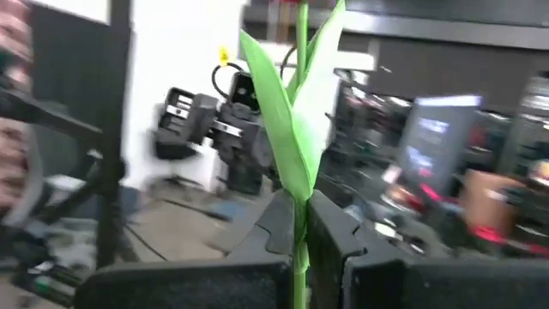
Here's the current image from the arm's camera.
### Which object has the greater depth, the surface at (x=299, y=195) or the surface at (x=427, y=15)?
surface at (x=427, y=15)

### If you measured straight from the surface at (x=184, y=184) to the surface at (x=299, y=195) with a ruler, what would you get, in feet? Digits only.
12.7

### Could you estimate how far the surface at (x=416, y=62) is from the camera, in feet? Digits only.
9.7

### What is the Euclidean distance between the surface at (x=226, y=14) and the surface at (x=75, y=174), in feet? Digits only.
8.2

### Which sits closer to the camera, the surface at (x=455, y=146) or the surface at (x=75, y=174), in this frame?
surface at (x=455, y=146)

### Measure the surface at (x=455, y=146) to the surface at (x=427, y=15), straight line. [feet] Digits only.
8.9

